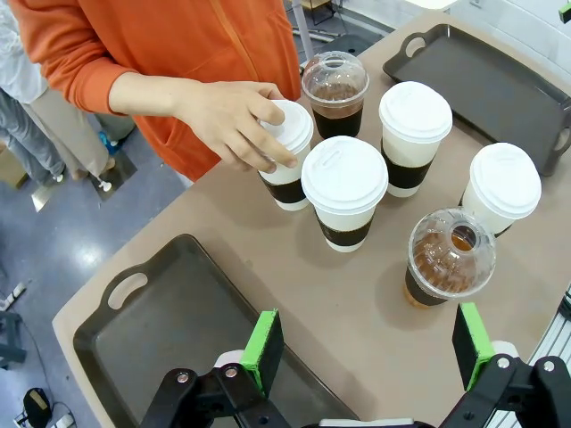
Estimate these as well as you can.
In a horizontally flipped print of this photo, which half, left or right, should you tell a friend to check for the white cup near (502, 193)?
Answer:
Left.
Quick one: tapping the white cup to move it nearer the white lid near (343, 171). left or right side, as seen in the image?
Answer:
Right.
